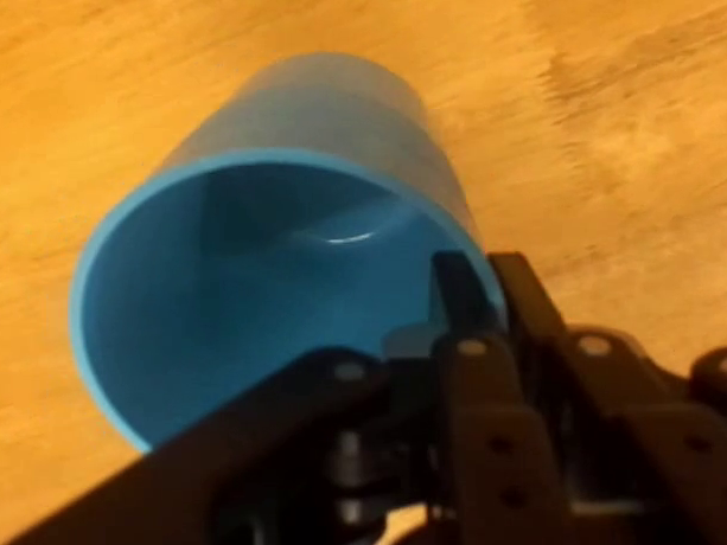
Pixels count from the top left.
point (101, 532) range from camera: 0.090 metres
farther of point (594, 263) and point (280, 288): Point (594, 263)
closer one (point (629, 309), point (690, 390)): Point (690, 390)
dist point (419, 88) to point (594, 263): 0.100 metres
